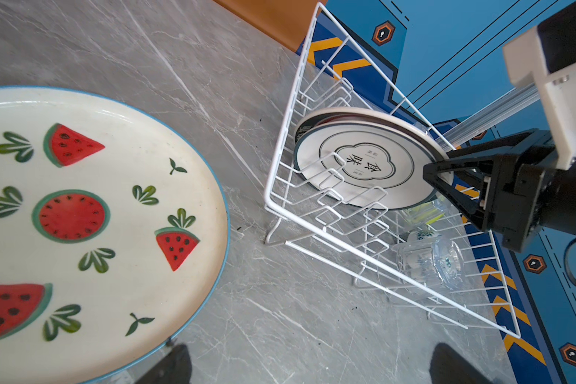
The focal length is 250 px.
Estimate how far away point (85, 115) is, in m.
0.208
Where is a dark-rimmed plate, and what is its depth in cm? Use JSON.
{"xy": [350, 168], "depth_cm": 32.2}
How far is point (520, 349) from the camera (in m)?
0.638
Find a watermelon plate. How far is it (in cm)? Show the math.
Pixel: (72, 229)
Opposite edges: (71, 189), (71, 243)
Span in pixels = 243 − 189 = 54 px
Actual span ≈ 3.9 cm
Distance from the camera = focal length × actual span ÷ span in pixels = 250 × 3.9 ÷ 54 = 18.1 cm
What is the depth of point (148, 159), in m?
0.228
